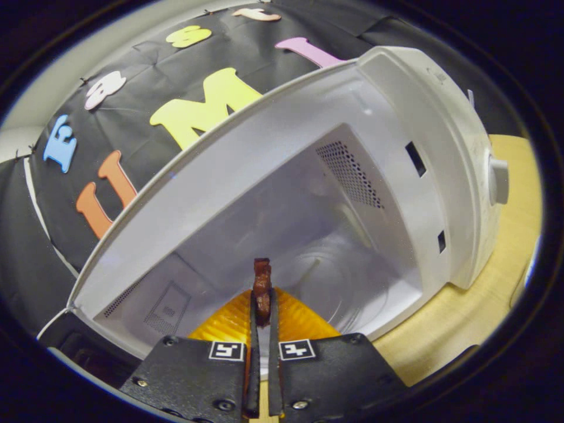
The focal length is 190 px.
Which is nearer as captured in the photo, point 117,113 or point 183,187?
point 183,187

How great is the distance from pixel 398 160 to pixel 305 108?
0.062m

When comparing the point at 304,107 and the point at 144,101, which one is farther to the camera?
the point at 144,101

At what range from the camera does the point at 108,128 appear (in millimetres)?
384

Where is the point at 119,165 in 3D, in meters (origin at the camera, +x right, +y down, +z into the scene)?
(-0.536, -0.183, 0.442)

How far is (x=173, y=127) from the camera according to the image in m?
0.455

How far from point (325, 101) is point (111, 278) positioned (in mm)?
185

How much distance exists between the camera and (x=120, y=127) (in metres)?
0.403

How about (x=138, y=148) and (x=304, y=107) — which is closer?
(x=304, y=107)

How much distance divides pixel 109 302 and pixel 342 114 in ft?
0.737

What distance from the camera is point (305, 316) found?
0.311 feet

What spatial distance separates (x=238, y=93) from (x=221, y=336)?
2.213 ft

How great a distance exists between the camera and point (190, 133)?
1.571 feet

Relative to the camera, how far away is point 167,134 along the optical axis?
46.8 centimetres

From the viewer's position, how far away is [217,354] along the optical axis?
0.050 m

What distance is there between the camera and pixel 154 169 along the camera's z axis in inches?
18.57

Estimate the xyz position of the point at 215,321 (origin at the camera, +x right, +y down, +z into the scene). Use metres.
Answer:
(-0.034, 0.069, 0.083)

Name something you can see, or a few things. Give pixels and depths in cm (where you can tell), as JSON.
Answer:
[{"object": "dark reddish food", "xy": [262, 282], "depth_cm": 12.7}, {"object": "wooden table", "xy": [465, 318]}]
